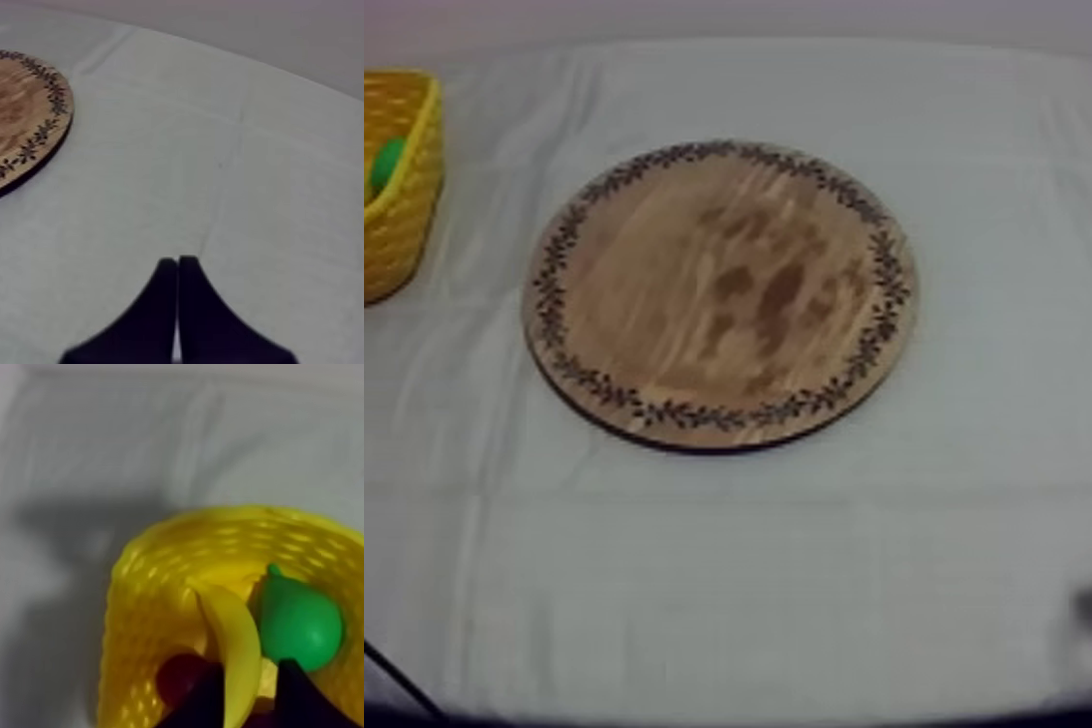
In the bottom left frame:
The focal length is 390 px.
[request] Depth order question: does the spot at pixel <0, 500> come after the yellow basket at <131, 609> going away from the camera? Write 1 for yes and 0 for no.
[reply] 1
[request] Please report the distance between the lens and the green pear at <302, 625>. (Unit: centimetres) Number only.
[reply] 26.3
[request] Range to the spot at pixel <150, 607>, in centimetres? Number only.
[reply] 28.2
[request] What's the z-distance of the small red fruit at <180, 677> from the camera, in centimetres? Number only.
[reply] 28.9
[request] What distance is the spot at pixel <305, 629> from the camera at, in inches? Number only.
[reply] 10.3
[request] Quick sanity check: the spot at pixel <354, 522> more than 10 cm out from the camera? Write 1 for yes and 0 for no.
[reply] 1
